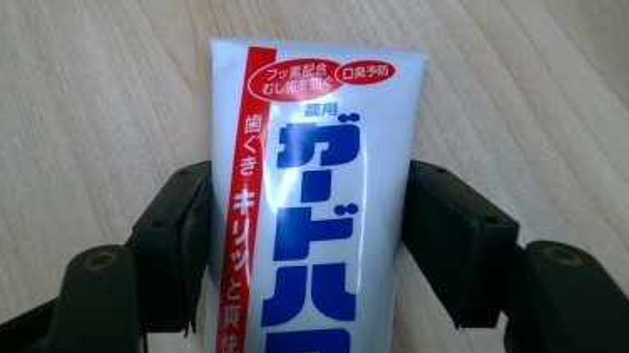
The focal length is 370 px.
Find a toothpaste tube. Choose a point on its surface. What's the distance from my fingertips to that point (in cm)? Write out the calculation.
Where the fingertips would meet: at (307, 181), depth ≈ 11.2 cm
Toothpaste tube: at (315, 101), depth ≈ 9.2 cm
Forward = object depth − fingertip depth = 9.2 − 11.2 = -2.0 cm
Right of the fingertips ≈ 0.0 cm
Down from the fingertips ≈ -2.1 cm
Straight-line distance = √(forward² + right² + down²) = √((-2.0)² + 0.0² + (-2.1)²) = 2.9 cm
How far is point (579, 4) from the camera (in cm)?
11.5
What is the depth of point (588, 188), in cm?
10.9
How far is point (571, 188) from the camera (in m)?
0.109
